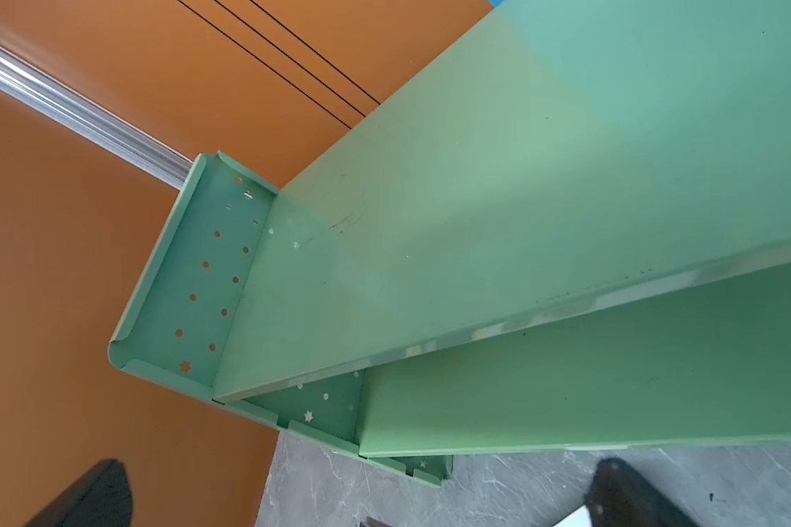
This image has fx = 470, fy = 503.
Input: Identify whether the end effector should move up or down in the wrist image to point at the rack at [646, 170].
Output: Up, in its own frame.
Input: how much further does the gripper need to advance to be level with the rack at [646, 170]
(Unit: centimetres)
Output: Roughly 8.5 cm ahead of the tips.
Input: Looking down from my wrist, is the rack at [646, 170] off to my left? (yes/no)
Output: No
